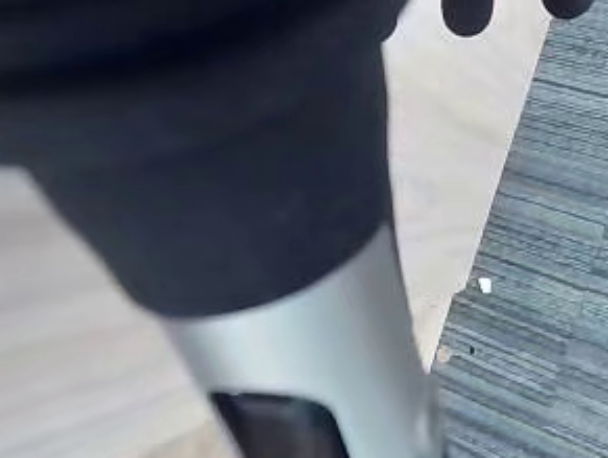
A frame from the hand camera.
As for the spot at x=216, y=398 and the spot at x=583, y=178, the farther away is the spot at x=583, y=178.
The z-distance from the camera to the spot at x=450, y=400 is 631 mm.
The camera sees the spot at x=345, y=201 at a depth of 65 mm.
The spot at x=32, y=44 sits 53 mm from the camera.
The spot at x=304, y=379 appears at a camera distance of 69 mm.
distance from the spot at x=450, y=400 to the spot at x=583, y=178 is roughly 253 mm
